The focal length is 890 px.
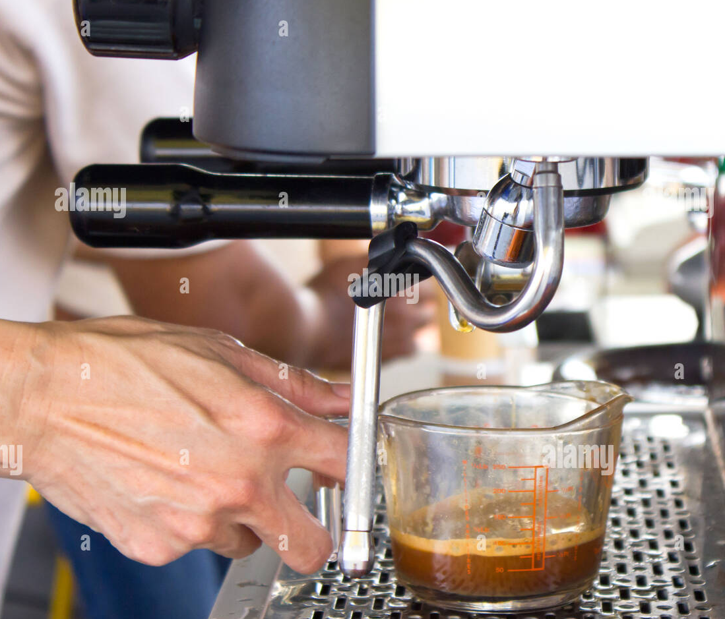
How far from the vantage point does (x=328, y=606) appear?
1.51 ft

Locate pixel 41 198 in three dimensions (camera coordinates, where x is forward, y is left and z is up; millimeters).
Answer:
(859, 308, 107)

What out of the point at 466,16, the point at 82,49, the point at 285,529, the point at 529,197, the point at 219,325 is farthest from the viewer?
the point at 219,325

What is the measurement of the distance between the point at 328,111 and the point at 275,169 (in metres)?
0.16

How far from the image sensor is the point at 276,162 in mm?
321

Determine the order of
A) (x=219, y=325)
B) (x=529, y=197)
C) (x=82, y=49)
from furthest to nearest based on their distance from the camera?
(x=219, y=325)
(x=82, y=49)
(x=529, y=197)

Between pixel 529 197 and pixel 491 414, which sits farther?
pixel 491 414

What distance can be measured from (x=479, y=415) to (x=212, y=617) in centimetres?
18

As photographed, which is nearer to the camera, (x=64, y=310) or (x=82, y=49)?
(x=82, y=49)

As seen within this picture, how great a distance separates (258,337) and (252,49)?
0.76m

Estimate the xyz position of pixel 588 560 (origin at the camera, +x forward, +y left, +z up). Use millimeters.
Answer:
(440, -113, -126)

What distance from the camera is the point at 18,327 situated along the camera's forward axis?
445 mm

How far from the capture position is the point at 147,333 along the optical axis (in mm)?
444

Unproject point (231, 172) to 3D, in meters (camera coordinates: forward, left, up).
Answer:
(0.48, 0.07, 0.07)

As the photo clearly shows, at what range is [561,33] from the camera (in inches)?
11.3

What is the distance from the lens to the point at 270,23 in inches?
12.1

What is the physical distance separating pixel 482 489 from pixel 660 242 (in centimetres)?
216

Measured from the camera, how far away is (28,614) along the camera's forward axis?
176cm

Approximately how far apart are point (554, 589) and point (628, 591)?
52 mm

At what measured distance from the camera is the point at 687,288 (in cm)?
113

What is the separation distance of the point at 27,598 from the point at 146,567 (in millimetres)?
954

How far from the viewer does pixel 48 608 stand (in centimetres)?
178
